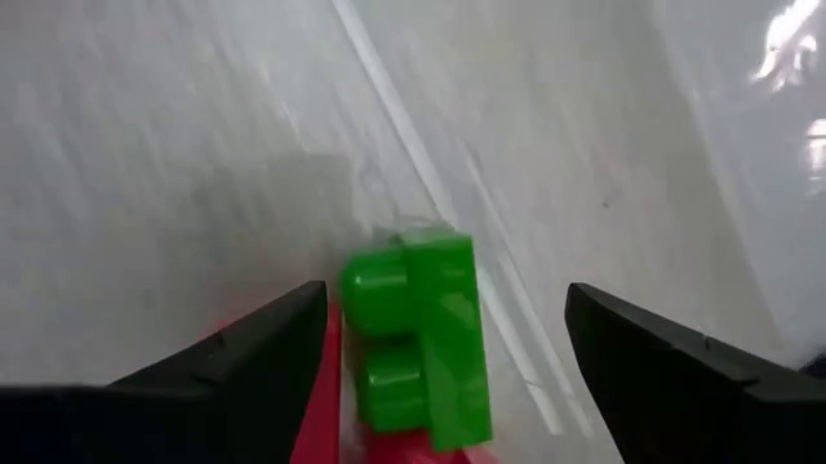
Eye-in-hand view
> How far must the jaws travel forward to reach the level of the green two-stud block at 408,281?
10 mm
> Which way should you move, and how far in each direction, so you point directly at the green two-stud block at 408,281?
left by 11 mm; up by 1 mm
